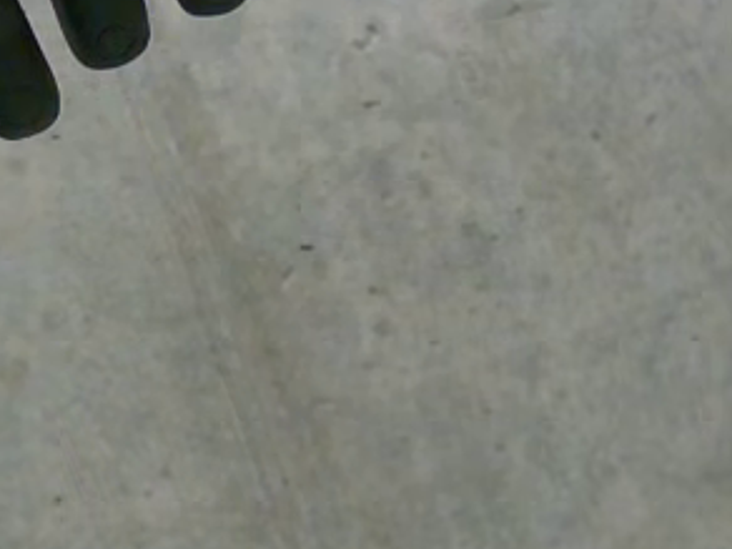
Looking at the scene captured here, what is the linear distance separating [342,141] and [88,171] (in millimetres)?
183

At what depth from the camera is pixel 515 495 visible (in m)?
0.712

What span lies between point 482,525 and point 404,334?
148 mm

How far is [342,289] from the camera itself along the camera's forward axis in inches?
27.90

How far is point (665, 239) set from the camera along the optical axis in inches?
31.54

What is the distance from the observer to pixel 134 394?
25.56 inches

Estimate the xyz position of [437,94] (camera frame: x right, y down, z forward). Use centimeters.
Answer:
(5.6, -13.9, 76.9)

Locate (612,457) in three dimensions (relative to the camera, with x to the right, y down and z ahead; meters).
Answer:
(0.188, 0.140, 0.742)

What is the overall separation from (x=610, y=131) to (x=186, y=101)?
1.127 feet

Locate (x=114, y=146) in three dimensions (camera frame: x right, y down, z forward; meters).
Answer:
(-0.173, -0.088, 0.684)

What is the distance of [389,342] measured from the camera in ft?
2.332

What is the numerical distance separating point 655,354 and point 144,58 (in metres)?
0.448

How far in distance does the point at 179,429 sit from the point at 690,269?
0.431 metres

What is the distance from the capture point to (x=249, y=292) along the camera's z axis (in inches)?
27.10

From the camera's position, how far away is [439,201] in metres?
0.748

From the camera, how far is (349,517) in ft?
2.207

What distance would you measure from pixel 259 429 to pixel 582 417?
0.248m

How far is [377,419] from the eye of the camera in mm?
694
